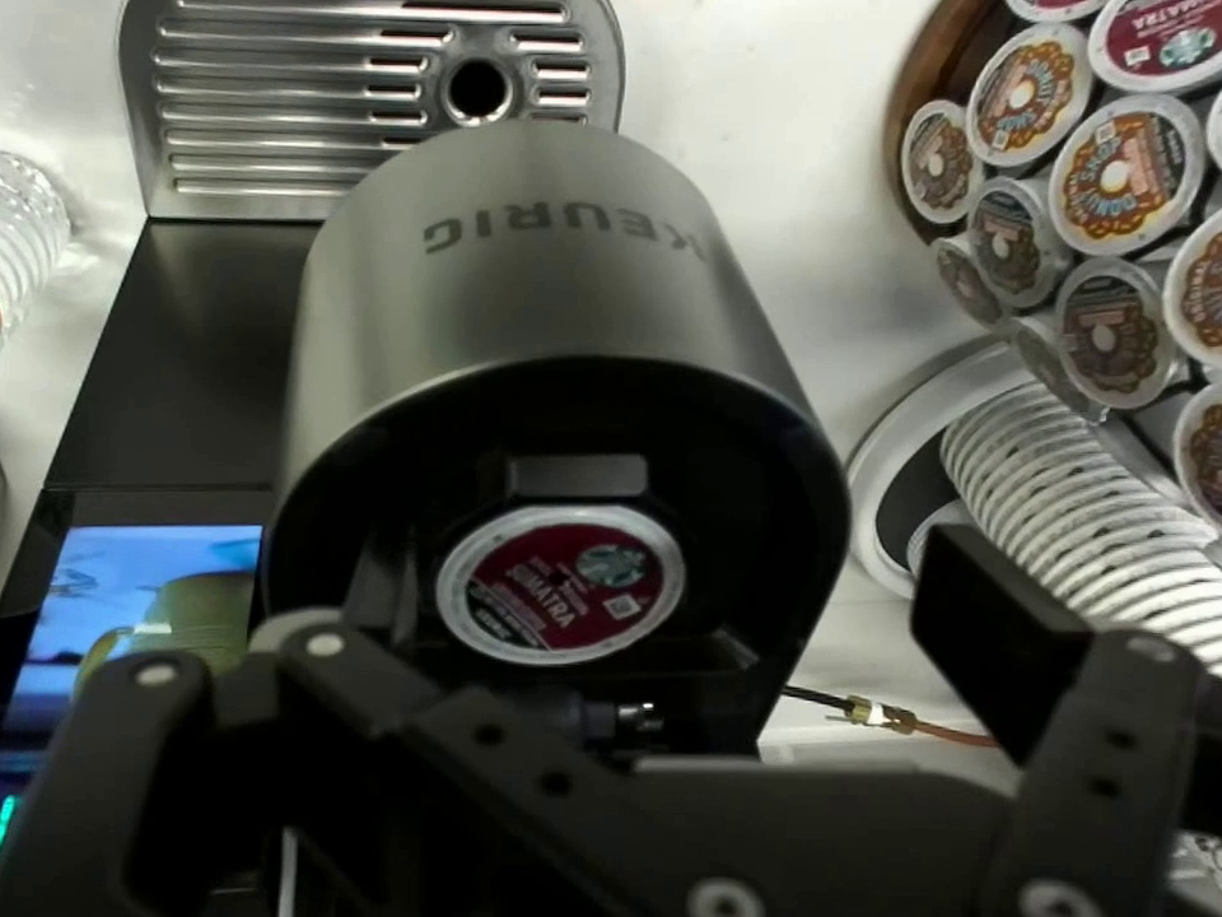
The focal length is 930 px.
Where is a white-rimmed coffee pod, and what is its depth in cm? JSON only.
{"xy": [561, 583], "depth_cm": 19.2}
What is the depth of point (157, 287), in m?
0.362
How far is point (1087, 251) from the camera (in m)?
0.317
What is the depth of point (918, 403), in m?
0.547
